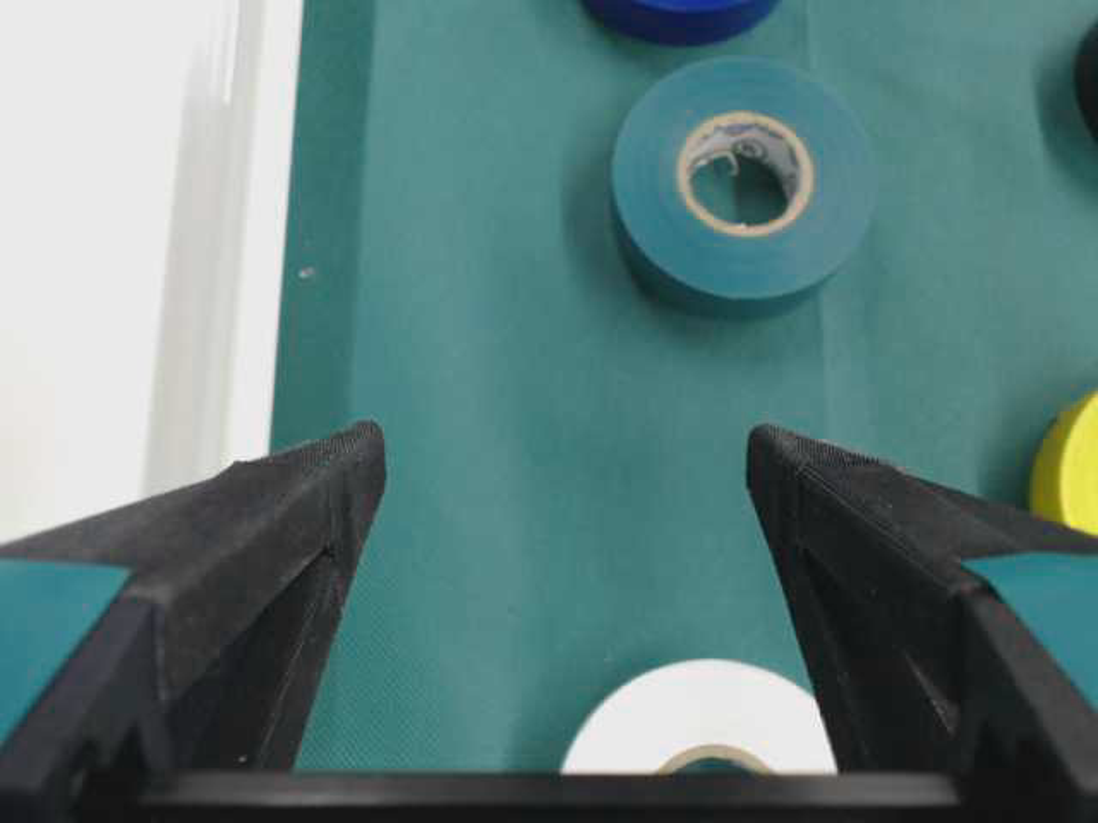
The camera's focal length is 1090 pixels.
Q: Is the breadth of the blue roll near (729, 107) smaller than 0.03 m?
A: No
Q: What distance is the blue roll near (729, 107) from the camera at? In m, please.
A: Approximately 0.305 m
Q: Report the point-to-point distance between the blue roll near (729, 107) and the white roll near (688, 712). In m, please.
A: Approximately 0.164 m
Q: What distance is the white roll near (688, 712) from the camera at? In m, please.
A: Approximately 0.259 m
